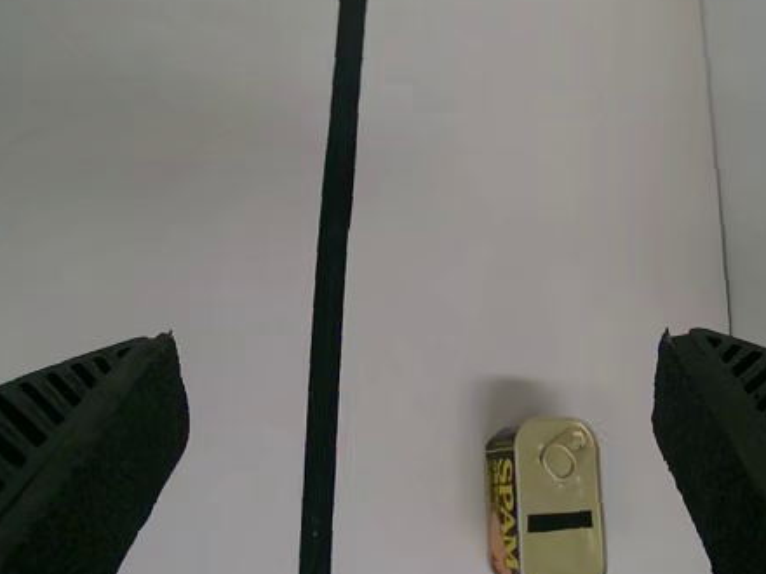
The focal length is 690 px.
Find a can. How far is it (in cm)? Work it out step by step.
Position in the image: (544, 463)
Edge pixels: (487, 509), (600, 506)
Size in the image = √((600 - 487)² + (509 - 506)²) = 113 px
Actual size ≈ 6.7 cm
Depth = focal length · actual size / size in the image = 690 · 6.7 / 113 = 40.9 cm
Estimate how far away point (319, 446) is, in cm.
39.6
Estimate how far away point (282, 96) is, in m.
0.440
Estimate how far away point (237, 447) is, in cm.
37.9
